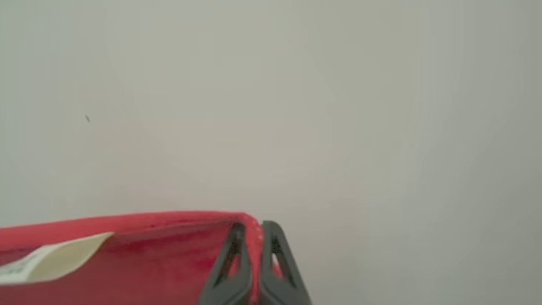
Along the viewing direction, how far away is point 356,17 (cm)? 36.2 cm
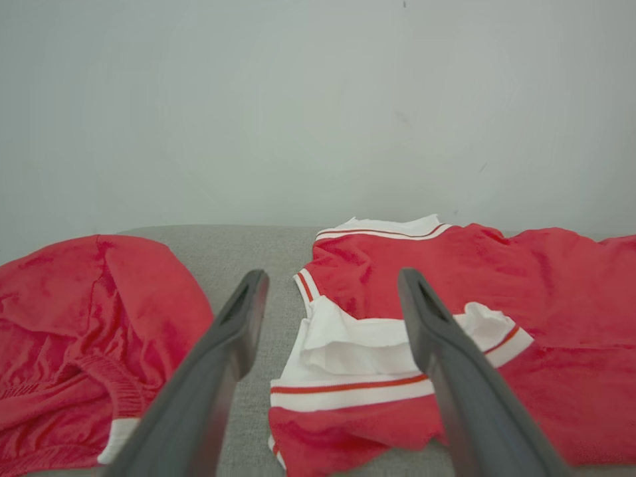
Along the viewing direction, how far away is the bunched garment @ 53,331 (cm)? 23.0 cm
